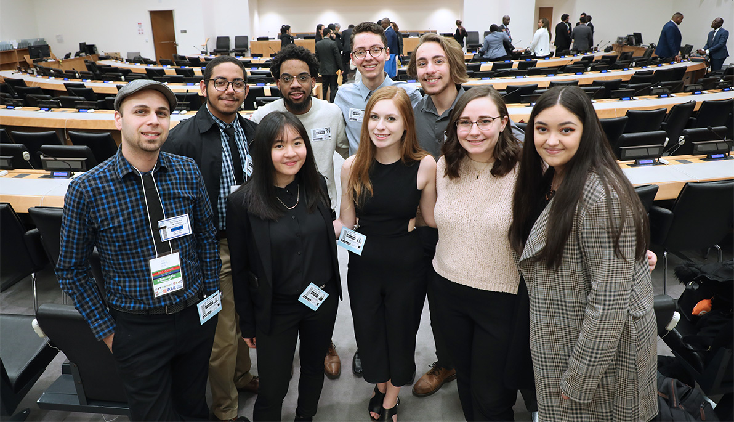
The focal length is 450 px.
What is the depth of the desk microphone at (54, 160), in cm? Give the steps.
Opposite edges: (41, 159), (72, 167)
True size across the view ≈ 24.3 cm
Size in the image = √((72 − 41)² + (167 − 159)²) = 32 px
Depth = focal length × true size / size in the image = 450 × 24.3 / 32 = 341.7 cm
